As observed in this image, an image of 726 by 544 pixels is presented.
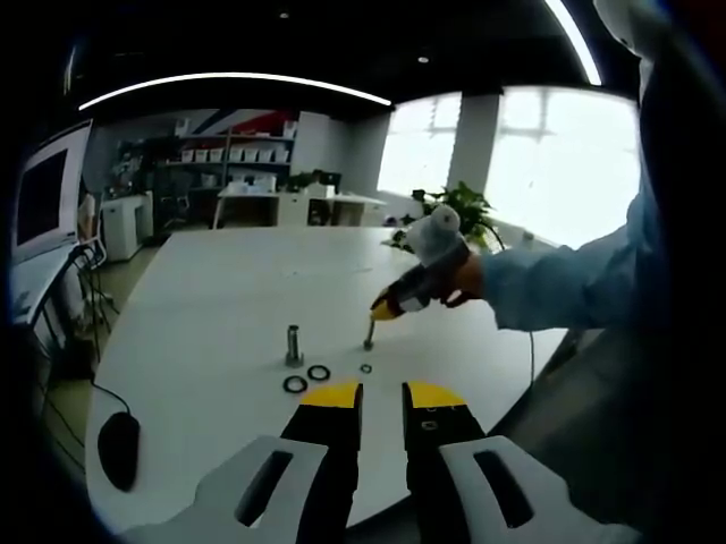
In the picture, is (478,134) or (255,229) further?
(478,134)

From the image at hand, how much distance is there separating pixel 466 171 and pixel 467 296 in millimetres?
2870

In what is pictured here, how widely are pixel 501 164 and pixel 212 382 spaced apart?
2.961m

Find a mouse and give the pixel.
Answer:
(119, 447)

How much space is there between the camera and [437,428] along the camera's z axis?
0.070m

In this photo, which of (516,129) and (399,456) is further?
(516,129)

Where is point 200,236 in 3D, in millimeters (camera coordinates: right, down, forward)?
(-757, -172, 806)

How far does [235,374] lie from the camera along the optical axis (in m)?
0.288

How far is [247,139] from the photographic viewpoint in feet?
13.534

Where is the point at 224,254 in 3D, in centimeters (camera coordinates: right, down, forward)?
(-51.3, -7.4, 67.8)

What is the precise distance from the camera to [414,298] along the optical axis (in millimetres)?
329

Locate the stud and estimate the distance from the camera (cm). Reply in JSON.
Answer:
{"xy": [294, 345], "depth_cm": 32.7}

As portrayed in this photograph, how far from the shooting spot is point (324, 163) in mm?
5294

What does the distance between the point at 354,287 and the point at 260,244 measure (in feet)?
1.501

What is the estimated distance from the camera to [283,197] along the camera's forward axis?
2789 millimetres

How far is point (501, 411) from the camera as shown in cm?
30.3

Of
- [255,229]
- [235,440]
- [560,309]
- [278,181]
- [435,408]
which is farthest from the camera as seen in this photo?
[278,181]

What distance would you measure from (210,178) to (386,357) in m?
5.559

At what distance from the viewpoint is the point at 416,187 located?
3645 mm
